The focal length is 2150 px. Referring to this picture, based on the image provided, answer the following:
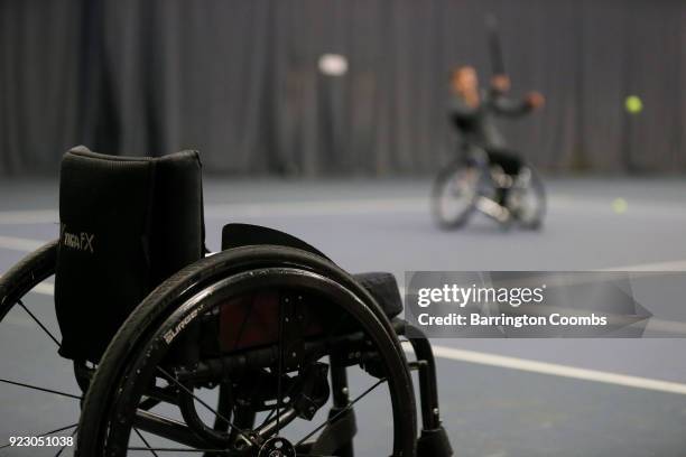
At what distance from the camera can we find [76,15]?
25156 mm

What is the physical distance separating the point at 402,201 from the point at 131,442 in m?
16.2

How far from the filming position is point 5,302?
4.06 meters

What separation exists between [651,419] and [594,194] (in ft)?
61.1

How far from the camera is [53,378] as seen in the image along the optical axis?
20.2ft

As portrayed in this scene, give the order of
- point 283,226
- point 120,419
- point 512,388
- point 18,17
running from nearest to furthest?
point 120,419
point 512,388
point 283,226
point 18,17

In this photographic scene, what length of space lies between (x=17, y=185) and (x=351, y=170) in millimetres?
7355

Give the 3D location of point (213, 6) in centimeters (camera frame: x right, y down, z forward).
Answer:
(-160, -275, 2656)

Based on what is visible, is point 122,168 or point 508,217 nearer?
point 122,168

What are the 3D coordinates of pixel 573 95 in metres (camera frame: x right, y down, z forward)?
(3.45, -1.99, 32.25)

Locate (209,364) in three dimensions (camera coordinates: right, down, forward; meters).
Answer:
(-0.22, 0.22, 3.52)

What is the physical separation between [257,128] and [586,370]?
68.7 feet

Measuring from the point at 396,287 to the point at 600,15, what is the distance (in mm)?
28403

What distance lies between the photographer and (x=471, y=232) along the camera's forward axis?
50.2ft

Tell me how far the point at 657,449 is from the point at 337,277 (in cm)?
168

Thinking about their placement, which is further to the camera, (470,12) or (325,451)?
(470,12)

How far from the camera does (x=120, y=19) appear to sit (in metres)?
25.1

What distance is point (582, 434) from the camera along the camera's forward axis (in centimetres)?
532

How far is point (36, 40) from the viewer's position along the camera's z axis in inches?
973

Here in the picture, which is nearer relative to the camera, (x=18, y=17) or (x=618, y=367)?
(x=618, y=367)

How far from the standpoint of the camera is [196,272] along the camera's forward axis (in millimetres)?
3289

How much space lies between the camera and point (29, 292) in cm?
453

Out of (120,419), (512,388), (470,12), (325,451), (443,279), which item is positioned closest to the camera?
(120,419)
